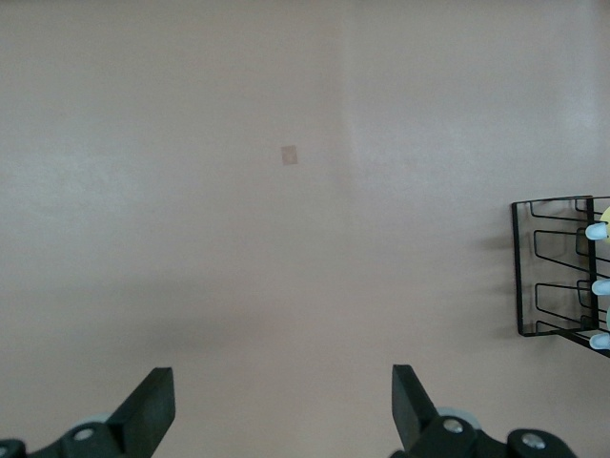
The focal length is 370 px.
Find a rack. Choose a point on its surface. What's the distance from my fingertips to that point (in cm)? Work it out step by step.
Where the fingertips would meet: pixel (284, 373), depth ≈ 16.4 cm
Rack: pixel (559, 262), depth ≈ 61.4 cm
Forward = object depth - fingertip depth = 61.4 - 16.4 = 45.0 cm
Right of the fingertips ≈ 43.3 cm
Down from the fingertips ≈ -1.2 cm
Total distance = sqrt(forward^2 + right^2 + down^2) = sqrt(45.0^2 + 43.3^2 + (-1.2)^2) = 62.5 cm
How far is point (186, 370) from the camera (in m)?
0.609
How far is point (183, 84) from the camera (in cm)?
58.1
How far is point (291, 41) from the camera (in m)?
0.582
